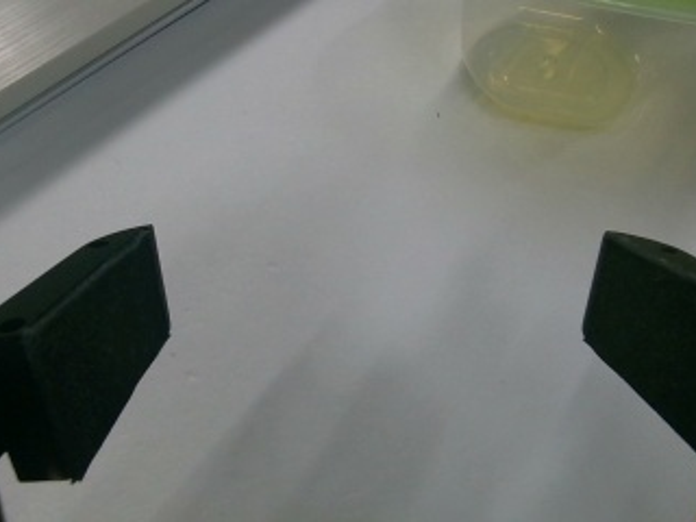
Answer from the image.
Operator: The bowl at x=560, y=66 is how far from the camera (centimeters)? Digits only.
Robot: 20.0
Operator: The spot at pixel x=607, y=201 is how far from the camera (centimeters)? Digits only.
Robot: 16.4
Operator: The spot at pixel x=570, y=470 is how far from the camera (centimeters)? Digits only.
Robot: 12.1
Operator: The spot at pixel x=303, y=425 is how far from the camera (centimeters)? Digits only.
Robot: 13.0
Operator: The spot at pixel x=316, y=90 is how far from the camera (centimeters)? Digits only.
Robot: 20.0
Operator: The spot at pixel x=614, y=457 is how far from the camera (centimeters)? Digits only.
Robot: 12.3
